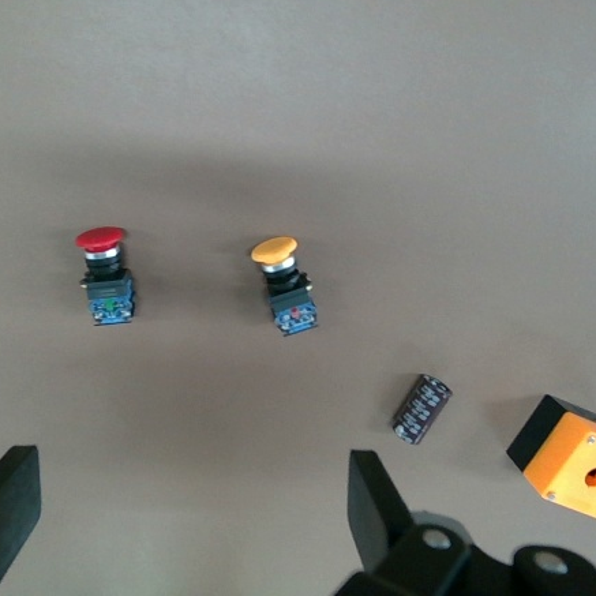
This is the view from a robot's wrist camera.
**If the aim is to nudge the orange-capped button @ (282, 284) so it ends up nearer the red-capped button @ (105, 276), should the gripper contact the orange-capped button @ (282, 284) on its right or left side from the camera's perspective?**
Right

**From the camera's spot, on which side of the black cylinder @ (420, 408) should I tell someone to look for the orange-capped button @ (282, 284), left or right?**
Left

